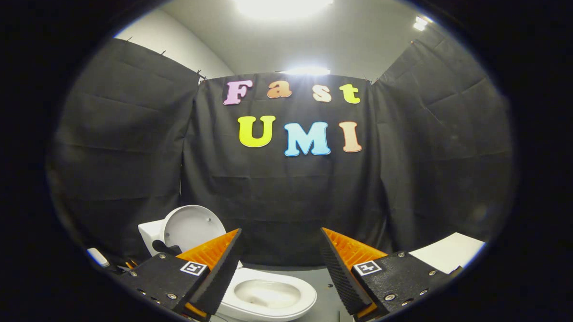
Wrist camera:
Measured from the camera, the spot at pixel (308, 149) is 119.2 centimetres away.
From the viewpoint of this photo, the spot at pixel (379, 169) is 104.6 centimetres away.
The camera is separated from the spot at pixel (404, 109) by 85.9 centimetres.
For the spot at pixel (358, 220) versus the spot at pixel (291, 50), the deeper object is the spot at pixel (291, 50).
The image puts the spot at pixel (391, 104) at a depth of 100.4 centimetres.
